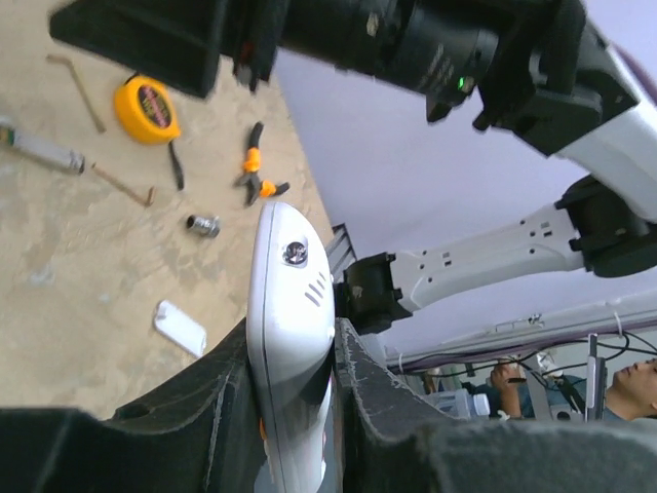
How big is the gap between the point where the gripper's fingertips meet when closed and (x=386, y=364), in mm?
781

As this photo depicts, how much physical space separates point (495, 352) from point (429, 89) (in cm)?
71.0

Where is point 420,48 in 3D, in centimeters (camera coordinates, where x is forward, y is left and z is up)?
(21.7, -4.5, 9.7)

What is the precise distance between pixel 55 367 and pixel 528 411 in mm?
867

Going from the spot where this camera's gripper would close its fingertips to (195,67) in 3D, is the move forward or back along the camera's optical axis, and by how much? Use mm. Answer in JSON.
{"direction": "forward", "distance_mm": 49}

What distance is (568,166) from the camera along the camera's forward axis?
0.729 metres

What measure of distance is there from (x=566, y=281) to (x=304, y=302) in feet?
2.748

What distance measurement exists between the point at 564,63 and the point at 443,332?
73.0 centimetres

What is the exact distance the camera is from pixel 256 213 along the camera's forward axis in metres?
0.564

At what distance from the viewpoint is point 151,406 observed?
0.234 ft

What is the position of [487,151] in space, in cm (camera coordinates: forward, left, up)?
(75.1, -26.9, 16.1)

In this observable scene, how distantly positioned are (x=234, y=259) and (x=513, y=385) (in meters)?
0.664

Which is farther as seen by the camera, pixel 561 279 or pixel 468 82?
pixel 561 279

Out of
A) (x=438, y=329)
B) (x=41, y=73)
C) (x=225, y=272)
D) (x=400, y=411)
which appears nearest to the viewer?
(x=400, y=411)

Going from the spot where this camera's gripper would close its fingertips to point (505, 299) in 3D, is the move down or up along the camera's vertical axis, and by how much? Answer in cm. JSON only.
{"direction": "down", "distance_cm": 7.6}

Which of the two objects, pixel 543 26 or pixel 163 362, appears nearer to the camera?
pixel 543 26

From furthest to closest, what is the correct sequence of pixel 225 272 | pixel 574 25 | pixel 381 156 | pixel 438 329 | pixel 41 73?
1. pixel 438 329
2. pixel 381 156
3. pixel 225 272
4. pixel 41 73
5. pixel 574 25

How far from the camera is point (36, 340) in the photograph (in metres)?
0.261

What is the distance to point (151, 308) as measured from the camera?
35.5cm

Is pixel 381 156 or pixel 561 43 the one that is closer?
pixel 561 43

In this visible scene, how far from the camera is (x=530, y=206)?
76.3cm

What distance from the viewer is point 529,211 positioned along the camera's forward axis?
30.16 inches

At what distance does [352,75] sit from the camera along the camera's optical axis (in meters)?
0.765

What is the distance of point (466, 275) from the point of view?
0.479 m

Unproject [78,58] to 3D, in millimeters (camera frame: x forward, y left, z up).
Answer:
(352, 202, 152)

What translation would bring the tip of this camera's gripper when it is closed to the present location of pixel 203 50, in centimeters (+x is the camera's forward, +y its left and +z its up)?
(4.5, 4.5, 11.2)

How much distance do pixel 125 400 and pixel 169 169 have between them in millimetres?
216
